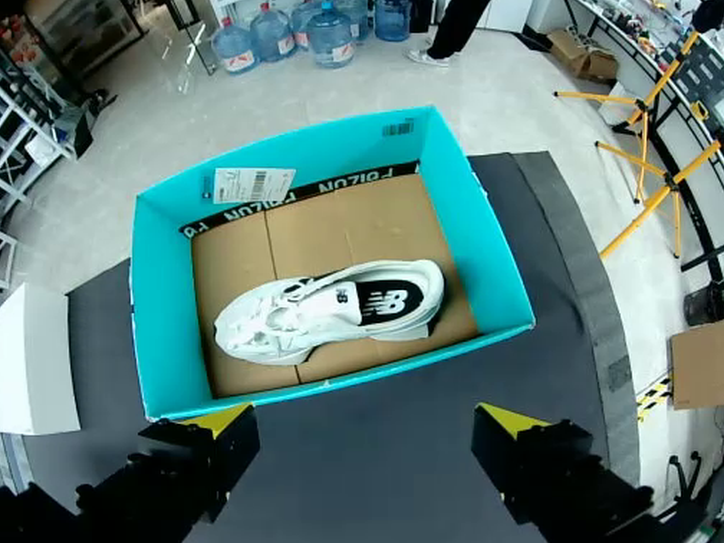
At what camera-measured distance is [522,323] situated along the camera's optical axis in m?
0.26

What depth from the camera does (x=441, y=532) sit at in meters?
0.30

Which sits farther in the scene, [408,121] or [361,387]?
[361,387]

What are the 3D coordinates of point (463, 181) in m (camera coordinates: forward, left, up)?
(0.318, -0.113, 0.103)

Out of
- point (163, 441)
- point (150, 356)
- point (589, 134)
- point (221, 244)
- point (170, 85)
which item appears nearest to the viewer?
point (163, 441)

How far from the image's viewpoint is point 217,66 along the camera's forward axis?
184.2 cm

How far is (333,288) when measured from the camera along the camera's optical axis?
325 mm

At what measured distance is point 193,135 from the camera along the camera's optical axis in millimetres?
1583

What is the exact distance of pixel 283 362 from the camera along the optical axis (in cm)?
36.5

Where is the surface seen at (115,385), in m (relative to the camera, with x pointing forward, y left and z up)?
(0.387, 0.457, -0.196)

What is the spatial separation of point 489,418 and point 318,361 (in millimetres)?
324

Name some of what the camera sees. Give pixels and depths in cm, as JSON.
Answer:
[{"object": "teal box", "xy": [173, 361], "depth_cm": 31.0}]

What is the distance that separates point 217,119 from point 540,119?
80.66 inches

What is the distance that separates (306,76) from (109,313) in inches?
73.01

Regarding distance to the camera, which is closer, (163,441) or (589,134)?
(163,441)

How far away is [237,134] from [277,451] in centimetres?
170.8

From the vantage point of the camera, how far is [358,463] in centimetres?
34.7

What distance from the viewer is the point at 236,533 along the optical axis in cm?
30.8
